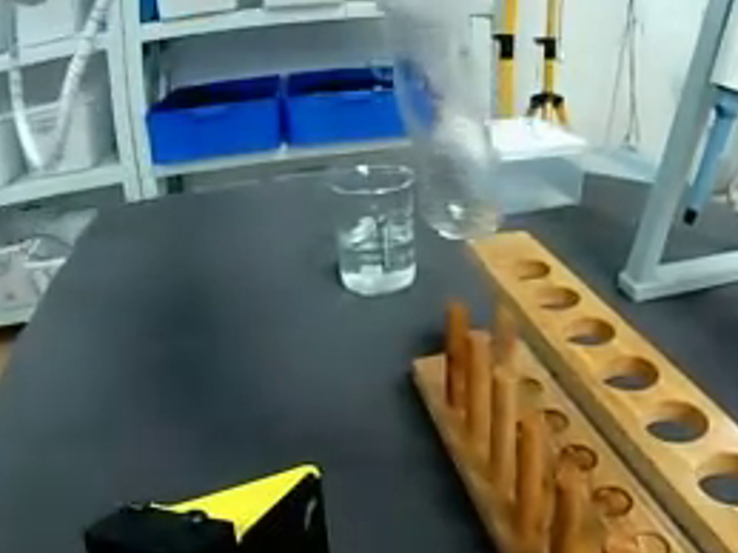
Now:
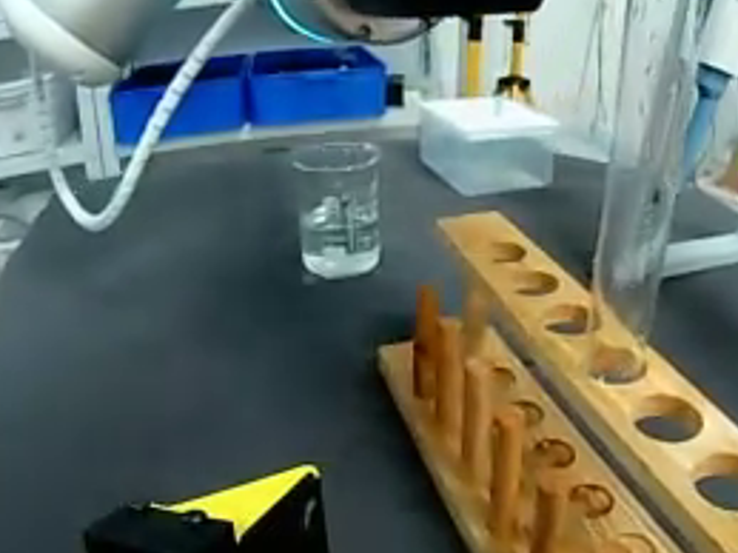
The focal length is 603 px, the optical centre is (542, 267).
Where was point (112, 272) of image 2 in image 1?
[151, 289]
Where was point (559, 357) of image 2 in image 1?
[579, 367]
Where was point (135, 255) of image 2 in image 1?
[174, 273]
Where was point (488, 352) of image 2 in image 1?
[517, 363]
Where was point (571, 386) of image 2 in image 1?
[589, 393]
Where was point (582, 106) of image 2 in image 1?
[613, 124]
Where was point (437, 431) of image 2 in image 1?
[467, 438]
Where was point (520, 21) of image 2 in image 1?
[551, 39]
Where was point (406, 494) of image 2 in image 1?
[437, 497]
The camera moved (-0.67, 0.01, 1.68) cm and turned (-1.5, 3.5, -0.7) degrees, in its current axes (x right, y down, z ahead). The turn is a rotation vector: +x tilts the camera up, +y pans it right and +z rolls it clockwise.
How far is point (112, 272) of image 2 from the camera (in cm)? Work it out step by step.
Match in image 1: (151, 289)
Lens distortion: too large to triangulate
Depth by eye ≈ 38.6 cm
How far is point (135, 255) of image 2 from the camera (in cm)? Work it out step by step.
Match in image 1: (174, 273)
Lens distortion: too large to triangulate
Depth by eye ≈ 41.4 cm
